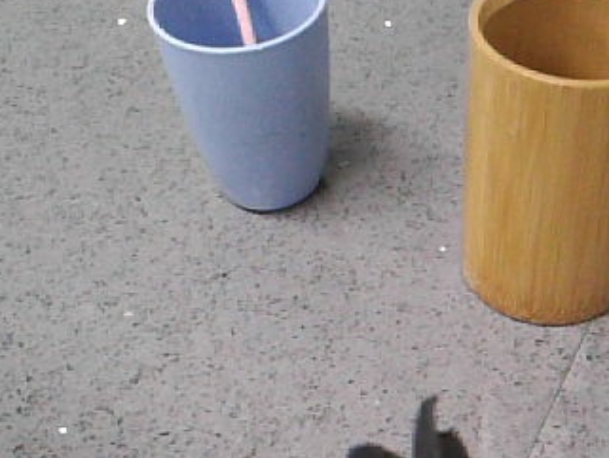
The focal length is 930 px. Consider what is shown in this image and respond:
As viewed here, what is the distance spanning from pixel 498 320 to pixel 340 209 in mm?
104

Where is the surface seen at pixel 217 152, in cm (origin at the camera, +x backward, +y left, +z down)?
(-44.6, 4.1, -3.6)

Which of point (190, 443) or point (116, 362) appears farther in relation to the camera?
point (116, 362)

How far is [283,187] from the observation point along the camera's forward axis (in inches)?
18.08

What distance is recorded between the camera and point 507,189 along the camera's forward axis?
0.362 meters

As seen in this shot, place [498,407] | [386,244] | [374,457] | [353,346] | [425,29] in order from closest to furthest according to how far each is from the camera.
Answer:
[374,457], [498,407], [353,346], [386,244], [425,29]

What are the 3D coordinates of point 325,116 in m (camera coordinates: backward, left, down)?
(-0.452, -0.010, -0.054)

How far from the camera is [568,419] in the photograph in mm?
372

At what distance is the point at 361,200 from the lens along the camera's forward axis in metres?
0.477

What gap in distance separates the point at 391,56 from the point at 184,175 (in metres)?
0.151

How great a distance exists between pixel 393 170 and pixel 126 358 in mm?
169

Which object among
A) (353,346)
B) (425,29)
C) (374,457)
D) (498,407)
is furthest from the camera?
(425,29)

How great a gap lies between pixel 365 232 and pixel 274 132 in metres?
0.070

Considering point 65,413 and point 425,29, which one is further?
point 425,29

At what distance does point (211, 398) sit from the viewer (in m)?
0.400

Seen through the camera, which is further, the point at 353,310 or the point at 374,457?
the point at 353,310

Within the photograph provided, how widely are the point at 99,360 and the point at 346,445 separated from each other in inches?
4.69

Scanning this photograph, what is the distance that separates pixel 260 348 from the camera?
0.415 meters

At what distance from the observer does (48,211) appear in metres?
0.493

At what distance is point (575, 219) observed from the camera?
0.359 m

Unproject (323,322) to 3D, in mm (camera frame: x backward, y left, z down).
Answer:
(-423, -9, 42)

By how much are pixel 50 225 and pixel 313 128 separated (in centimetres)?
14.6

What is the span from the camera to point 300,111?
1.404ft
